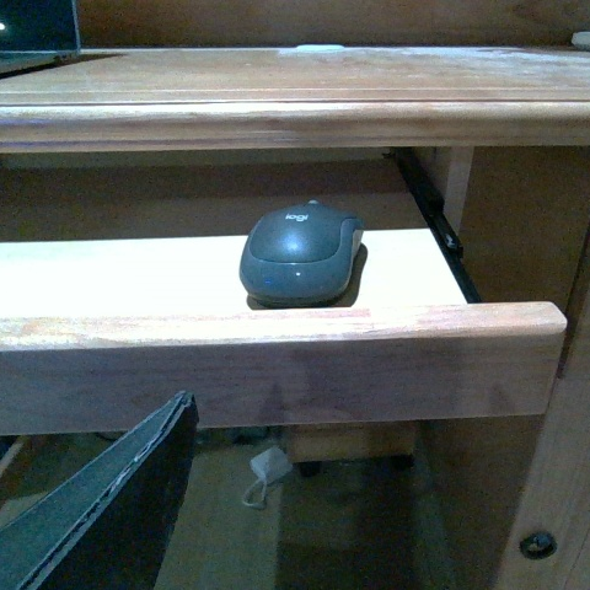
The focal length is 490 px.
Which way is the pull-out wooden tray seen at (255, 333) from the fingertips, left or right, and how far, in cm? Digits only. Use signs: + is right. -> -4.7
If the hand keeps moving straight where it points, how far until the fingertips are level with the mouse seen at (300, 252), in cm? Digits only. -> 13.8
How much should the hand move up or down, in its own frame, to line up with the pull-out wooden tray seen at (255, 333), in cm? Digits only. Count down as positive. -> 4.0
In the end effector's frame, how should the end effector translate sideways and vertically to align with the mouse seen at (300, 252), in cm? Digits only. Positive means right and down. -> -3.3, 2.7
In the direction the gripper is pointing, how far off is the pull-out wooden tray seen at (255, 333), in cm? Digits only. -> 8.7
